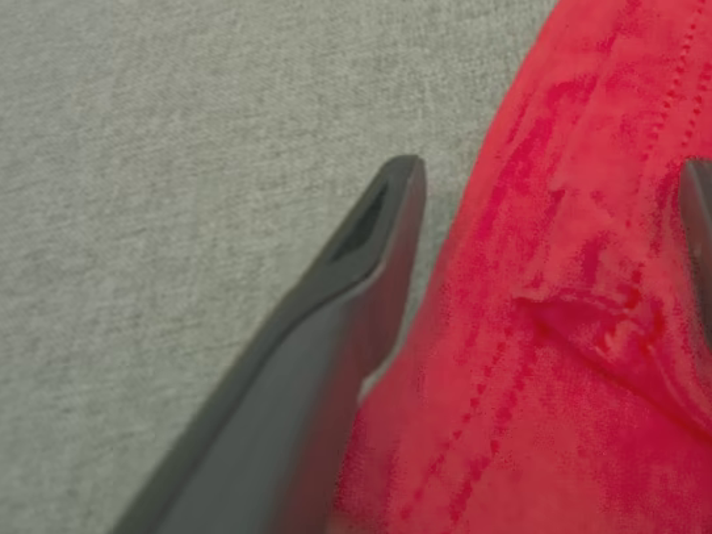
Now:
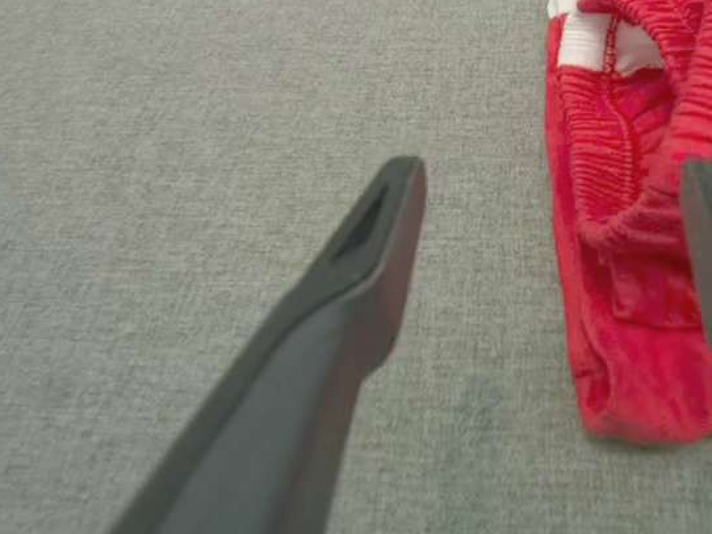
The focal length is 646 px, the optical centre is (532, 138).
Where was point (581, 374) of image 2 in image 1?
moved
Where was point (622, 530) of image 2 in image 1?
out of view
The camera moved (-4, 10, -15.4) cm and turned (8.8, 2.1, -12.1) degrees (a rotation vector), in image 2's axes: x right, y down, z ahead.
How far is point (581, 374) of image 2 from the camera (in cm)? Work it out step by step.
In image 1: it moved, so can't triangulate
Depth by eye ≈ 14.0 cm
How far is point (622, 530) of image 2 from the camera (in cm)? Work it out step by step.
In image 1: out of view, so can't triangulate
Depth by eye ≈ 12.4 cm
